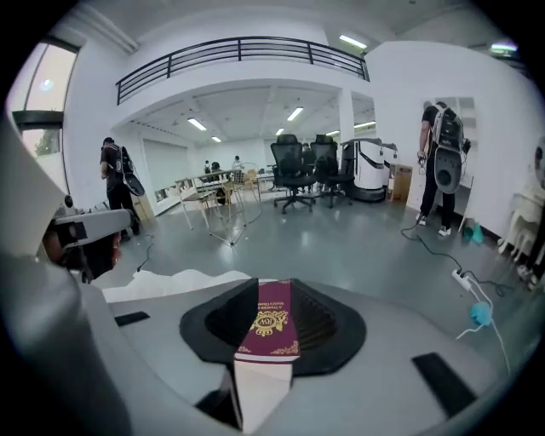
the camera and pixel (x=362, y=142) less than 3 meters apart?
Yep
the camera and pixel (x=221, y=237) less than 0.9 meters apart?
Nope
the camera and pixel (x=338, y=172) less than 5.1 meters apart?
Yep
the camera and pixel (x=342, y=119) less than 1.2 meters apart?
Nope
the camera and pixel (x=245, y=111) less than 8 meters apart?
Yep
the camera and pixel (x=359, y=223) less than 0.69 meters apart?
Nope
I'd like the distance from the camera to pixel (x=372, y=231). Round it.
The estimated depth of pixel (x=372, y=231) from the camera is 1.1 meters.
